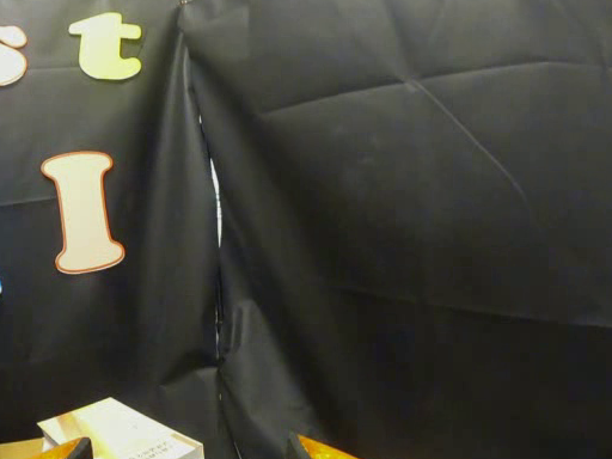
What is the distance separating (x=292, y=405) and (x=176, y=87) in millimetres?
943

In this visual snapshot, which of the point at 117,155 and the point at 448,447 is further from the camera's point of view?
the point at 117,155

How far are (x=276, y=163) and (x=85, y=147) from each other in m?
0.436

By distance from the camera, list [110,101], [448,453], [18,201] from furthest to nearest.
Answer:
[110,101] → [18,201] → [448,453]

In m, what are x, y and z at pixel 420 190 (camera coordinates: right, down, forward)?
(0.176, -0.069, 0.567)

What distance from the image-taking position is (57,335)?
0.670 m

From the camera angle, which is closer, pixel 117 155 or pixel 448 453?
pixel 448 453

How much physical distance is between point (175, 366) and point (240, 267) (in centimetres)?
32.5

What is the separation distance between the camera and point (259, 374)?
0.830m

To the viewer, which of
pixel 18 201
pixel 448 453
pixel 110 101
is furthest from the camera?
pixel 110 101

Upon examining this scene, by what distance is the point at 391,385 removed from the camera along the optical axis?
616 mm

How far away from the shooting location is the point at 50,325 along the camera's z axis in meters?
0.660

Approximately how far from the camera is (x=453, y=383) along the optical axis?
537mm

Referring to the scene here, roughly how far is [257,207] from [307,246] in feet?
0.512

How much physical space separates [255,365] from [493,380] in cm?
55.1

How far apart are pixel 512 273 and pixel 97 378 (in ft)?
2.862

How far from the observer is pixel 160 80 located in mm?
905

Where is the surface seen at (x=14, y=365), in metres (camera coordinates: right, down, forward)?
(-0.601, 0.317, 0.586)

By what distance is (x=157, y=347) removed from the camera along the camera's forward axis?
32.76 inches

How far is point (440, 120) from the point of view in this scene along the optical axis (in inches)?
21.03

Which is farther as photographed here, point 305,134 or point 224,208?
point 224,208

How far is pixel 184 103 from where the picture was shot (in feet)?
2.995

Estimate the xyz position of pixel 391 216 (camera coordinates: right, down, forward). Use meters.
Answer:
(0.137, -0.025, 0.604)
